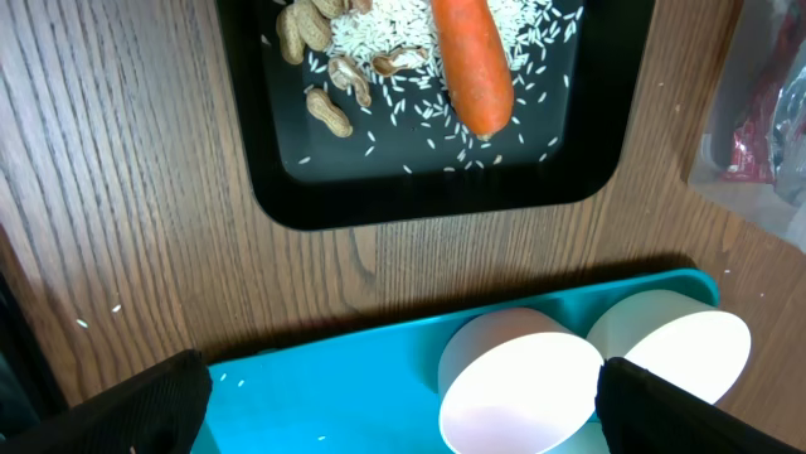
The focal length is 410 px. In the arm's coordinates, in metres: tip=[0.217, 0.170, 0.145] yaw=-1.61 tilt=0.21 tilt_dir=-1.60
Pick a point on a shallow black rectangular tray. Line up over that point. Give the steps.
Shallow black rectangular tray: pixel (350, 189)
Going straight down, the gripper lands at: (346, 172)
Gap right in the image ≈ 0.001 m
Gap up in the image ≈ -0.009 m
Image right, in the arm's axes = (cos(yaw), sin(yaw)) = (cos(-1.61), sin(-1.61)) = (-0.039, -0.999)
Image up, in the arm's axes = (-sin(yaw), cos(yaw)) = (0.999, -0.039)
Move = gap right * image right + gap up * image up = 0.001 * (-0.039, -0.999) + (-0.009) * (0.999, -0.039) = (-0.009, -0.001) m
Target = tip + move = (0.217, 0.170) + (-0.009, -0.001) = (0.208, 0.169) m
Length of the move = sqrt((-0.009)^2 + (-0.001)^2) = 0.009 m
Lined up already (within 0.02 m)? 0.009 < 0.02, so yes
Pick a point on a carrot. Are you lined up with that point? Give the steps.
Carrot: pixel (474, 57)
Going straight down, the gripper lands at: (346, 172)
Gap right in the image ≈ 0.059 m
Gap up in the image ≈ 0.061 m
Image right, in the arm's axes = (cos(yaw), sin(yaw)) = (cos(-1.61), sin(-1.61)) = (-0.039, -0.999)
Image up, in the arm's axes = (-sin(yaw), cos(yaw)) = (0.999, -0.039)
Move = gap right * image right + gap up * image up = 0.059 * (-0.039, -0.999) + 0.061 * (0.999, -0.039) = (0.059, -0.061) m
Target = tip + move = (0.217, 0.170) + (0.059, -0.061) = (0.276, 0.109) m
Length of the move = sqrt(0.059^2 + (-0.061)^2) = 0.085 m
Lined up (within 0.02 m)? 0.085 >= 0.02, so no
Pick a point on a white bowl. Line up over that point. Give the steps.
White bowl: pixel (684, 339)
Going straight down, the gripper lands at: (346, 172)
Gap right in the image ≈ 0.223 m
Gap up in the image ≈ -0.118 m
Image right, in the arm's axes = (cos(yaw), sin(yaw)) = (cos(-1.61), sin(-1.61)) = (-0.039, -0.999)
Image up, in the arm's axes = (-sin(yaw), cos(yaw)) = (0.999, -0.039)
Move = gap right * image right + gap up * image up = 0.223 * (-0.039, -0.999) + (-0.118) * (0.999, -0.039) = (-0.127, -0.218) m
Target = tip + move = (0.217, 0.170) + (-0.127, -0.218) = (0.090, -0.048) m
Length of the move = sqrt((-0.127)^2 + (-0.218)^2) = 0.252 m
Lined up already (within 0.02 m)? 0.252 >= 0.02, so no
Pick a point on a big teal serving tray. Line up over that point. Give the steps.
Big teal serving tray: pixel (334, 395)
Going straight down, the gripper lands at: (346, 172)
Gap right in the image ≈ -0.018 m
Gap up in the image ≈ -0.170 m
Image right, in the arm's axes = (cos(yaw), sin(yaw)) = (cos(-1.61), sin(-1.61)) = (-0.039, -0.999)
Image up, in the arm's axes = (-sin(yaw), cos(yaw)) = (0.999, -0.039)
Move = gap right * image right + gap up * image up = -0.018 * (-0.039, -0.999) + (-0.170) * (0.999, -0.039) = (-0.169, 0.025) m
Target = tip + move = (0.217, 0.170) + (-0.169, 0.025) = (0.048, 0.195) m
Length of the move = sqrt((-0.169)^2 + 0.025^2) = 0.171 m
Lined up already (within 0.02 m)? 0.171 >= 0.02, so no
